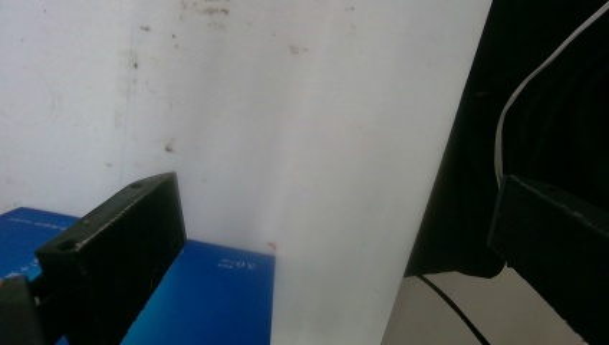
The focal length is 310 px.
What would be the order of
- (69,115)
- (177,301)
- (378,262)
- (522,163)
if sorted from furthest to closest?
1. (522,163)
2. (378,262)
3. (69,115)
4. (177,301)

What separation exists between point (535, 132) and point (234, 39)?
0.342m

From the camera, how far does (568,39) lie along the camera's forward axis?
0.343 metres

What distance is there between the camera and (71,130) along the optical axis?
0.272m

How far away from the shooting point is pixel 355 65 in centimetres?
27.4

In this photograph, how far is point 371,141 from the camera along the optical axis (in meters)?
0.291

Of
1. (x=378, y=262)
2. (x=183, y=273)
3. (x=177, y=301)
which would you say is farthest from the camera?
(x=378, y=262)

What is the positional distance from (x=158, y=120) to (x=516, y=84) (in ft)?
1.353

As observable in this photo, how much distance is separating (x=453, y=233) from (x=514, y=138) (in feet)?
0.480

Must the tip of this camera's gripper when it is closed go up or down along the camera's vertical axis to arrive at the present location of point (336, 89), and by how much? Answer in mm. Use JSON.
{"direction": "up", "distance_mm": 80}

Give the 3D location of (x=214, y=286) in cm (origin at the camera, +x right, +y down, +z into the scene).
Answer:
(-6.9, 9.0, 24.2)

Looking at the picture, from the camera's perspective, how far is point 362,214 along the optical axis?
308 millimetres

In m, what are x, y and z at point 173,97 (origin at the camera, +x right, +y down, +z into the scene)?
(-0.113, -0.065, 0.270)

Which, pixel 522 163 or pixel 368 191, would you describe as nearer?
pixel 368 191

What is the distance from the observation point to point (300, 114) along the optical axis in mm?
281

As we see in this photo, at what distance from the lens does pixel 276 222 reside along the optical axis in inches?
11.95

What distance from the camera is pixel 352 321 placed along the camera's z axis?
0.338 meters

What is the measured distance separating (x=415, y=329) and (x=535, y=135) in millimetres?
471

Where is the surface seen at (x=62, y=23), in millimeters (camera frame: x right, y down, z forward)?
(-196, -121, 251)

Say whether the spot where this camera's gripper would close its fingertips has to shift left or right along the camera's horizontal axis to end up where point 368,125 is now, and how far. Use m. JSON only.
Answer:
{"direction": "right", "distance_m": 0.049}

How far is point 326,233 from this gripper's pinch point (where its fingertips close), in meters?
0.206

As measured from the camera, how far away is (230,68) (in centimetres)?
26.8

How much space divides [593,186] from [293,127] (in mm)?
307

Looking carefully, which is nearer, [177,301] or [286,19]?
[177,301]

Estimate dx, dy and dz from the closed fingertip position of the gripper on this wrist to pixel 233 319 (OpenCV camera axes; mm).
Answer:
(-59, 95, 100)
